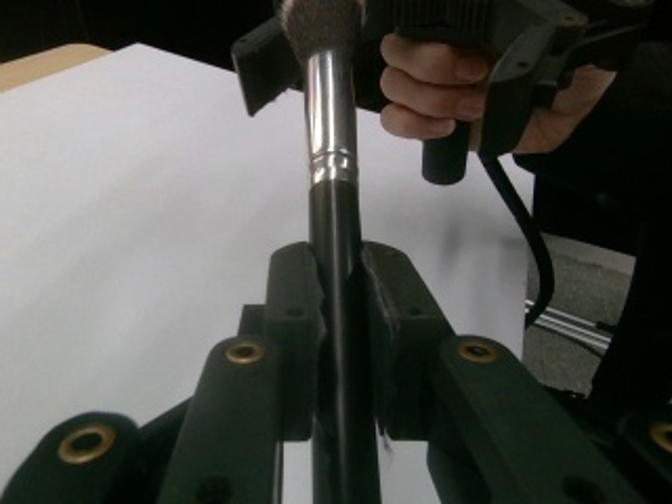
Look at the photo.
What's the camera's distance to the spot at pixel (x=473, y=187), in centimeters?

Roughly 43.1 cm from the viewpoint.

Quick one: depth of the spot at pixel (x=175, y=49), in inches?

The depth is 47.1 in.

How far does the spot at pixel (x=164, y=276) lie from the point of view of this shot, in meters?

0.276 m from the camera.

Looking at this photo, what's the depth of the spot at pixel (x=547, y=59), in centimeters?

It's about 13.7 cm away.

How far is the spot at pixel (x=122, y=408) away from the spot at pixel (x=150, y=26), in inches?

Just about 49.6 in.

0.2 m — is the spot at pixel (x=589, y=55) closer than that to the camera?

yes

